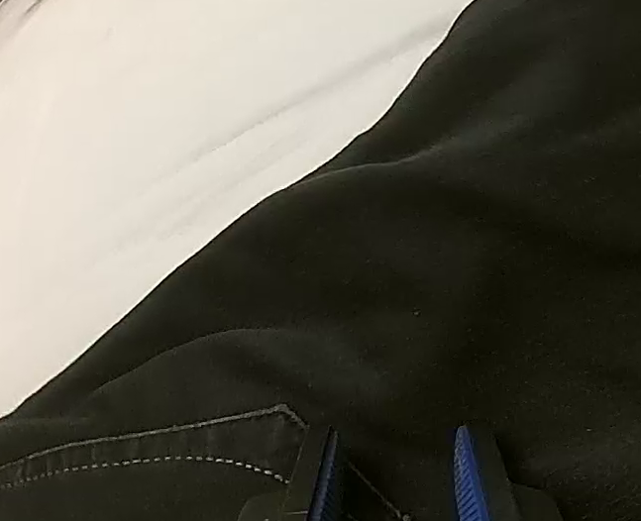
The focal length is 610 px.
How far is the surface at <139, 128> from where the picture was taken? 31.7 centimeters.
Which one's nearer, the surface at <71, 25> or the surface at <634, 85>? The surface at <634, 85>.
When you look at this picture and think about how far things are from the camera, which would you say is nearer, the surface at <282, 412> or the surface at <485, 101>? The surface at <282, 412>.
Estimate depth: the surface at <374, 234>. 14.3 centimeters.
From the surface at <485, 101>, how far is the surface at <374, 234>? 5.2 centimeters.
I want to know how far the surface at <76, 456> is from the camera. 14.5 centimeters.
